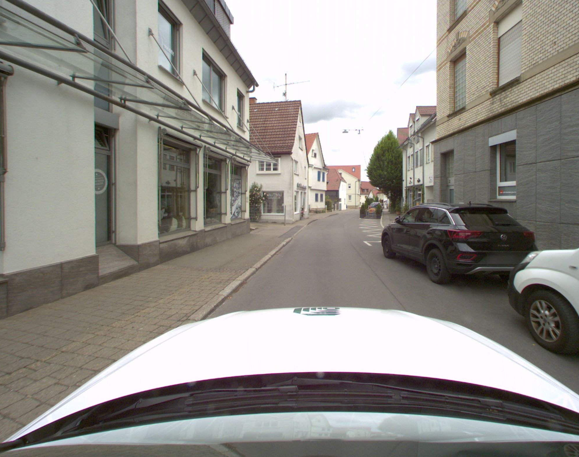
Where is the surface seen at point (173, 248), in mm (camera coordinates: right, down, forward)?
(-2884, 472, 7500)

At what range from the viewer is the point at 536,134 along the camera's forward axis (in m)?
6.35

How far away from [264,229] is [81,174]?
12509 mm

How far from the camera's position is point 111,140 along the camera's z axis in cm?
607

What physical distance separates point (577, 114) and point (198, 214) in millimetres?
9712

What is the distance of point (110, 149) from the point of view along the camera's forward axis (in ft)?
20.0

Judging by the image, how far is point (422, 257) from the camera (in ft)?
19.4

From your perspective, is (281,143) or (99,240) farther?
(281,143)

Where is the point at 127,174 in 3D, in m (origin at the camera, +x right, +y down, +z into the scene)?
(-3.37, -1.14, 6.19)

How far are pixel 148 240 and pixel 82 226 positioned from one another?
1.72m

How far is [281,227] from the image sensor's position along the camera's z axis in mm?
17824

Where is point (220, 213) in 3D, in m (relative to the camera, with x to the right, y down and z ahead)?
(-2.58, -0.62, 11.12)

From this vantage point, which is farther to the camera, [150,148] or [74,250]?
[150,148]

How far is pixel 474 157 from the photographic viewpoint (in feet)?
28.9

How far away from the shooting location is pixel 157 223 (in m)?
6.88

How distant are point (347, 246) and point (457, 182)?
4.75 metres

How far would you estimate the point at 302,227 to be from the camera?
18.2m

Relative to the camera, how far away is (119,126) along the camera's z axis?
6069 mm

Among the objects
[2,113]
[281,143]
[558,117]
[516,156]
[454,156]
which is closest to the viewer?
[2,113]

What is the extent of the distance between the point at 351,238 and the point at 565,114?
312 inches

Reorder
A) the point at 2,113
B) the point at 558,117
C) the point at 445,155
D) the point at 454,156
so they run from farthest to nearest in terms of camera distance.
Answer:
the point at 445,155, the point at 454,156, the point at 558,117, the point at 2,113

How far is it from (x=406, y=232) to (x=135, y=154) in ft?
20.6

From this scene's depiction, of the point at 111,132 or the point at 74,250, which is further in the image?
the point at 111,132
